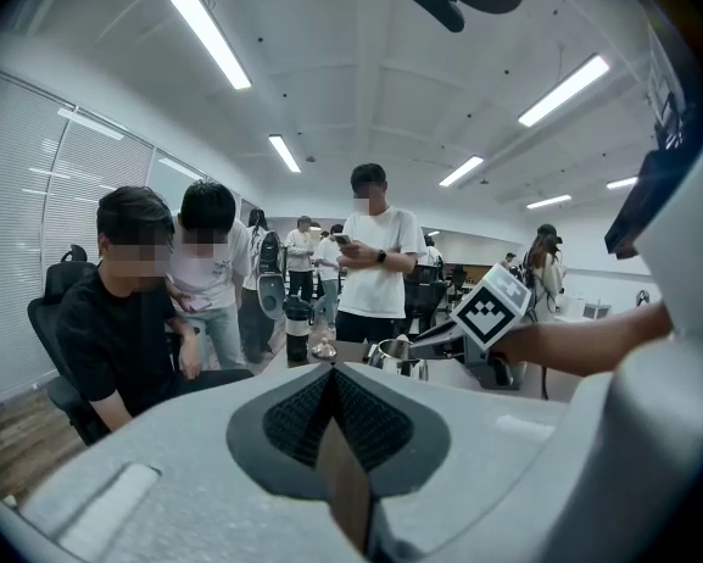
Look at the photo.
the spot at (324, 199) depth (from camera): 444.7 centimetres
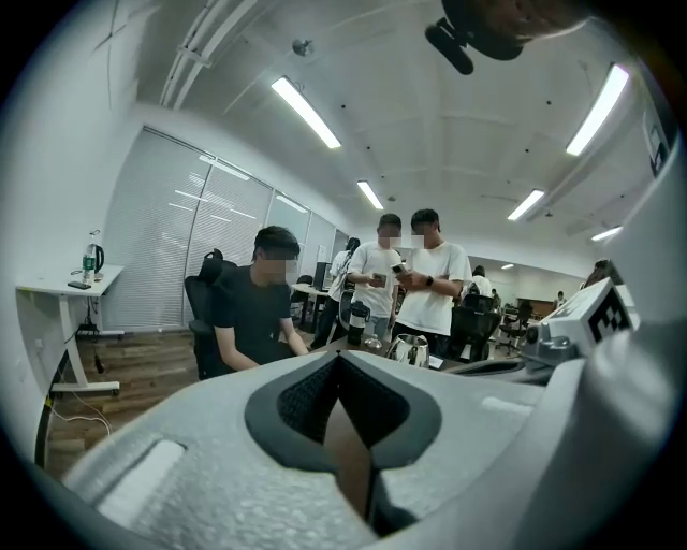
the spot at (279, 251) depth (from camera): 68.1 centimetres
